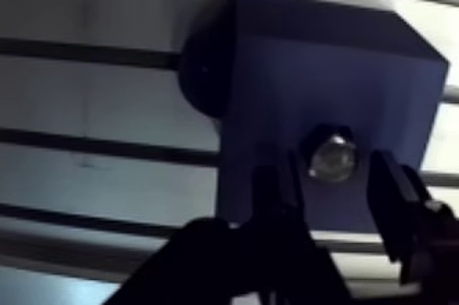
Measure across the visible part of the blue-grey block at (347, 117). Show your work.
True size ~ 7.2 cm
Edges: (229, 106), (432, 126)
Apparent size = sqrt((432 - 229)**2 + (126 - 106)**2) = 204 px
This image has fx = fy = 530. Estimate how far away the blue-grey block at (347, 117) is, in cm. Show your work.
Depth = focal length * true size / apparent size = 530 * 7.2 / 204 = 18.7 cm
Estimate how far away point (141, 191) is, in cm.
27.8
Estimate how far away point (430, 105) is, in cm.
17.6
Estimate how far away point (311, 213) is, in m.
0.19
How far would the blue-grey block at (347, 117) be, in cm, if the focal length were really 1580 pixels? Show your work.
Depth = focal length * true size / apparent size = 1580 * 7.2 / 204 = 55.8 cm
